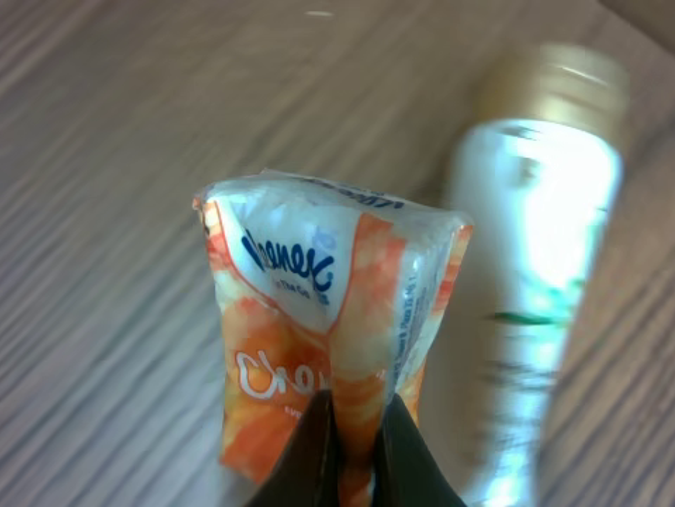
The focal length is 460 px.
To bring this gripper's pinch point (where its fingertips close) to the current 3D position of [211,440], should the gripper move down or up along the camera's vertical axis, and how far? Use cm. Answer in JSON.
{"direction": "down", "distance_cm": 2.8}

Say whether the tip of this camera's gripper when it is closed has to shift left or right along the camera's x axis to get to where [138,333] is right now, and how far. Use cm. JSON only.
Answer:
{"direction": "left", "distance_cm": 7.2}

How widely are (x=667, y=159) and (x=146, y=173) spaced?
204mm

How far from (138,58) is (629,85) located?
0.20m

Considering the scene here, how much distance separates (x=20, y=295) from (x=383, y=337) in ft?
0.47

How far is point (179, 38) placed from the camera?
18.0 cm

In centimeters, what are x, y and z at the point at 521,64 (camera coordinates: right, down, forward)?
(7.1, -7.3, 17.3)

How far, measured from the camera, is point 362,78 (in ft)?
0.58

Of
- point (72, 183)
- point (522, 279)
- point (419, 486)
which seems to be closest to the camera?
point (419, 486)

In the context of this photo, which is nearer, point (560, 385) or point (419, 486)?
point (419, 486)

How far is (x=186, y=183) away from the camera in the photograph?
17.0 centimetres

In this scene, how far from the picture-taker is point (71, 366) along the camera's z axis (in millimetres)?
158

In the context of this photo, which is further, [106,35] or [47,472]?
[106,35]

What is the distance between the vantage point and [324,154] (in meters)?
0.17

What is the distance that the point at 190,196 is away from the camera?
0.556ft

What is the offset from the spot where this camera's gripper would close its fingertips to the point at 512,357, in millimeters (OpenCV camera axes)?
(55, 0, 56)

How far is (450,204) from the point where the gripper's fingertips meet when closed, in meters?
0.10

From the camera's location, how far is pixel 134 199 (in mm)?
169

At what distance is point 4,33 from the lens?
17.9 centimetres

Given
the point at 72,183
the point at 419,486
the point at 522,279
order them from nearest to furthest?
the point at 419,486
the point at 522,279
the point at 72,183

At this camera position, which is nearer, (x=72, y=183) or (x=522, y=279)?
(x=522, y=279)

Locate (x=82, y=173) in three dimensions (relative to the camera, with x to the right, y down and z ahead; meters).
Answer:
(-0.093, -0.029, 0.170)

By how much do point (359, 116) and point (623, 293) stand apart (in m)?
0.12

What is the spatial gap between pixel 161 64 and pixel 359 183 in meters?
0.09

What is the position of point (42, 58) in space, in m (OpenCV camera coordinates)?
(-0.113, -0.075, 0.177)

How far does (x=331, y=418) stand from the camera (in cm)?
8.1

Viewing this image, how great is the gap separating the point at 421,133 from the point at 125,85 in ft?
0.38
